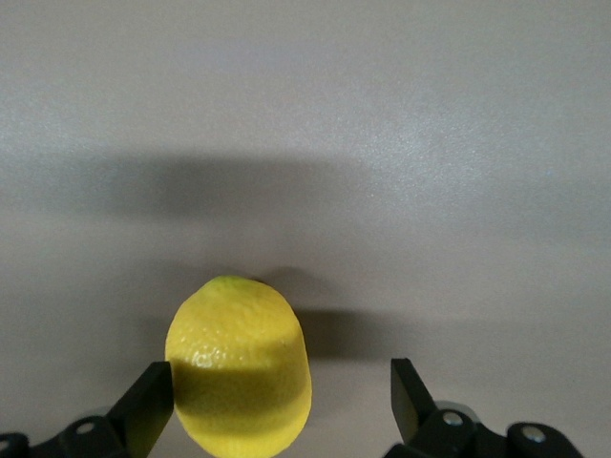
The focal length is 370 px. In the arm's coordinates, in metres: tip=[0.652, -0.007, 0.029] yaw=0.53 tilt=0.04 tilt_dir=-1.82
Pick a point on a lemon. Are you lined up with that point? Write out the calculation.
Lemon: pixel (240, 368)
Going straight down, the gripper lands at: (283, 364)
Error right in the picture ≈ -0.015 m
Error up in the picture ≈ 0.008 m
Picture right, in the arm's axes = (cos(yaw), sin(yaw)) = (cos(0.53), sin(0.53)) = (0.863, 0.506)
Picture up, in the arm's axes = (-sin(yaw), cos(yaw)) = (-0.506, 0.863)
Move = error right * picture right + error up * picture up = -0.015 * (0.863, 0.506) + 0.008 * (-0.506, 0.863) = (-0.017, -0.001) m
Target = tip + move = (0.652, -0.007) + (-0.017, -0.001) = (0.635, -0.008) m
Distance to move = sqrt((-0.017)^2 + (-0.001)^2) = 0.017 m
Lined up (within 0.02 m)? 0.017 < 0.02, so yes
